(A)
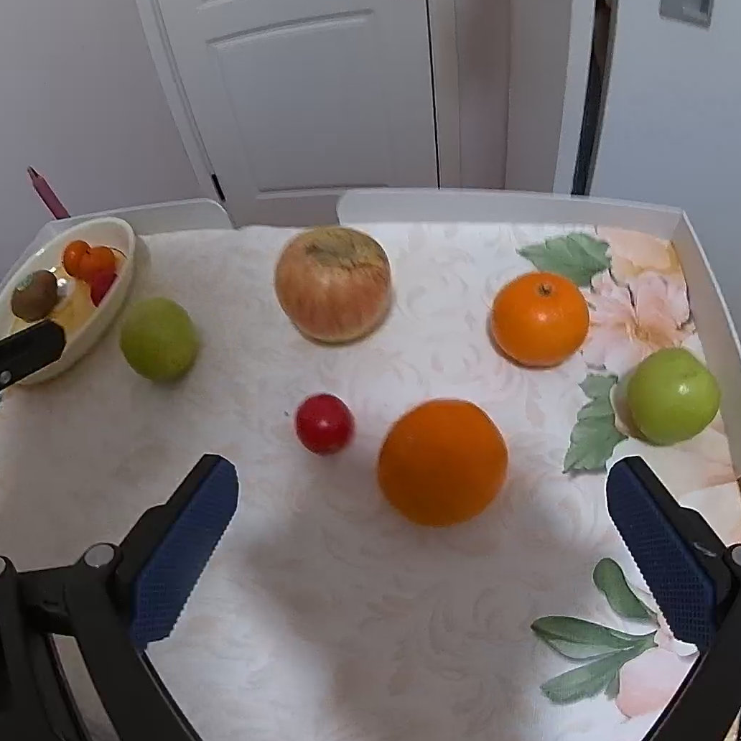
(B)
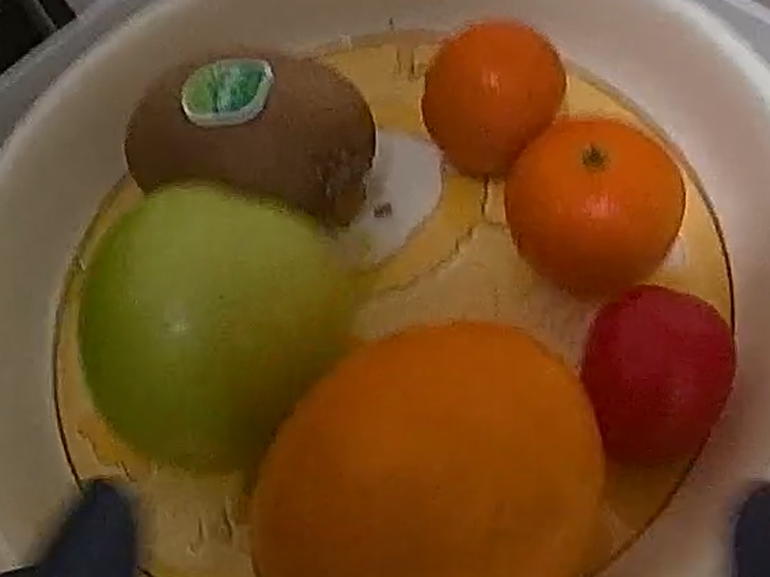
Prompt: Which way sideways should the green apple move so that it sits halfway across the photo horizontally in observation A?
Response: left

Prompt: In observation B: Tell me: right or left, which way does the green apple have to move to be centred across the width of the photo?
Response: right

